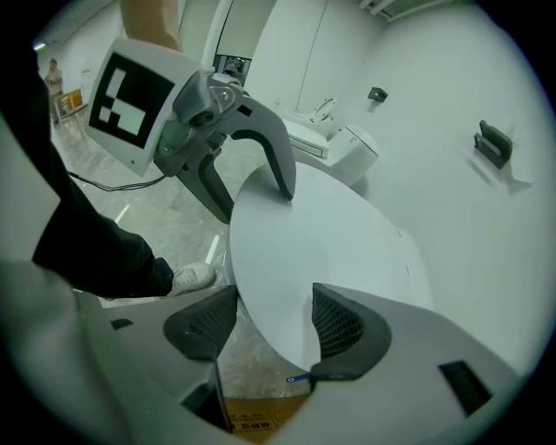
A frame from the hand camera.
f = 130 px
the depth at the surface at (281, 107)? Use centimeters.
167.6 centimeters.

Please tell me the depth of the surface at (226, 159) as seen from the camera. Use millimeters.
998 millimeters.

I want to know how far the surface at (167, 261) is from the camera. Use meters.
0.512 meters.

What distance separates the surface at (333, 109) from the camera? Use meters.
1.165 meters.

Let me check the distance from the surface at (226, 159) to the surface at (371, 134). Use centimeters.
127.3 centimeters.

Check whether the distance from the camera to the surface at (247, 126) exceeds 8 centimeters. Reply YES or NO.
YES.

